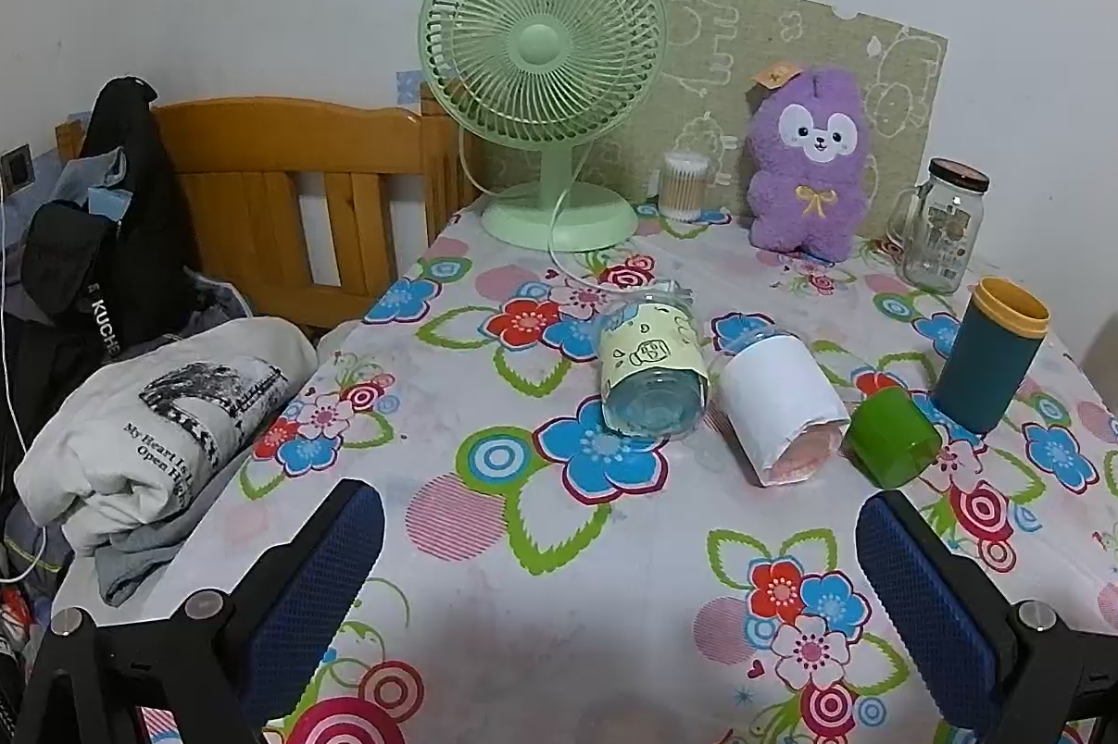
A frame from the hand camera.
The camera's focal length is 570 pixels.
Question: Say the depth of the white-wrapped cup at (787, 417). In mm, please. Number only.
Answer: 298

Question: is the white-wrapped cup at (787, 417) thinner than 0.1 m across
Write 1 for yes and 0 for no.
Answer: 1

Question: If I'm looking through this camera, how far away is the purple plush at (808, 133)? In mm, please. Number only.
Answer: 570

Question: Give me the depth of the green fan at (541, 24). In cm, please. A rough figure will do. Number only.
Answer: 42

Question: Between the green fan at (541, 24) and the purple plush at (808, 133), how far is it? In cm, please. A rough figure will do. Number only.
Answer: 31

